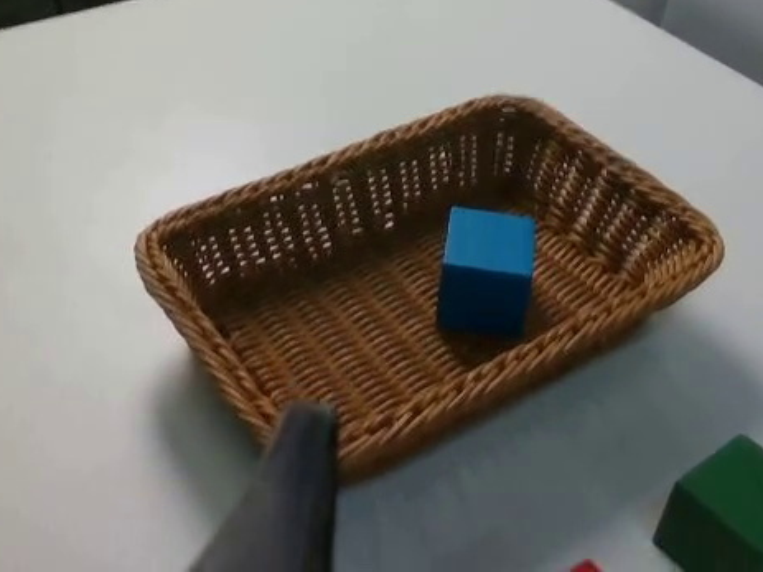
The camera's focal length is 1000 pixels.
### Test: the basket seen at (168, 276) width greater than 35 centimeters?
No

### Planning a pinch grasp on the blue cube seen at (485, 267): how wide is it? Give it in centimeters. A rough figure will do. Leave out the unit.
5

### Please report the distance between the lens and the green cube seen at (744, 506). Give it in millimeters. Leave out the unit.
451

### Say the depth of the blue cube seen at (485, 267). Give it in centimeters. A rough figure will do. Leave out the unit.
55

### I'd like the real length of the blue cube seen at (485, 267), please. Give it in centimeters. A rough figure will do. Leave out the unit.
7

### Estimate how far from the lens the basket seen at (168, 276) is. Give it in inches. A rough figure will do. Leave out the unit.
21

